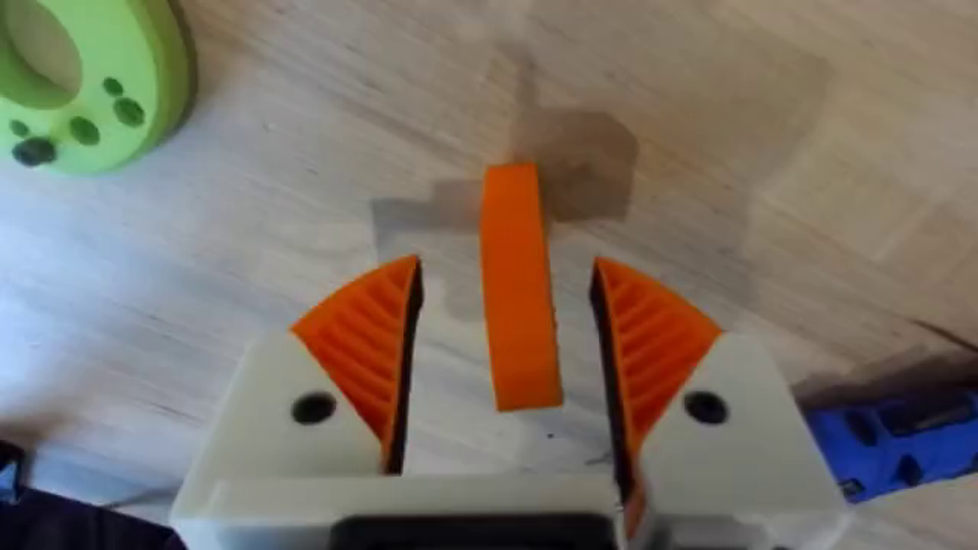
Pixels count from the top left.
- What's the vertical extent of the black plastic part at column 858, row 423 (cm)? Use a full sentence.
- The black plastic part at column 858, row 423 stands 3.0 cm high.
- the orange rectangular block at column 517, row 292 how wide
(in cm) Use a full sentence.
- The estimated width of the orange rectangular block at column 517, row 292 is 1.9 cm.
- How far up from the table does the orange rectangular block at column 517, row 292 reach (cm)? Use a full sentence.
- The orange rectangular block at column 517, row 292 stands 9.0 cm high.
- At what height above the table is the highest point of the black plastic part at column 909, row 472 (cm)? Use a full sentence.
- Measured up from the table, the highest point of the black plastic part at column 909, row 472 is at 4.1 cm.
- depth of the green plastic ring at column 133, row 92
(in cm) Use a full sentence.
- The distance between the lens and the green plastic ring at column 133, row 92 is 18.1 cm.
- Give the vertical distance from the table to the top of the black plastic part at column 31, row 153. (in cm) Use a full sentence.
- The top of the black plastic part at column 31, row 153 is 3.0 cm above the table.
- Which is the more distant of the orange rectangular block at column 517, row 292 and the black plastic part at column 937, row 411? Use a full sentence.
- Given the orange rectangular block at column 517, row 292 and the black plastic part at column 937, row 411, the farther one from the lens is the black plastic part.
